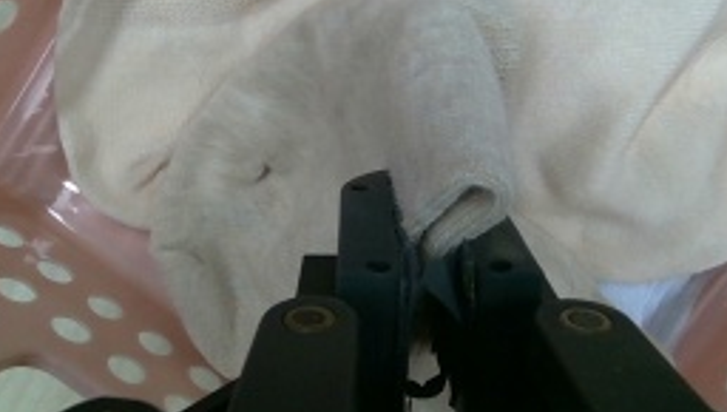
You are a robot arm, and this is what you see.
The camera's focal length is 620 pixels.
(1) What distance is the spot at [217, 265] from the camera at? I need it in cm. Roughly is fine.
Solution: That's 15 centimetres.
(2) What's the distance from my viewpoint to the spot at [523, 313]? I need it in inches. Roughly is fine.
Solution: Its depth is about 3 inches.
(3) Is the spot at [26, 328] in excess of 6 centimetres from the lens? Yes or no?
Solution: yes
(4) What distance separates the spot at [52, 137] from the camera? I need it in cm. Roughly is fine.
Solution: Roughly 17 centimetres from the viewpoint.
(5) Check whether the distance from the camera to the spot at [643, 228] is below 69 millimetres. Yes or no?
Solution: no
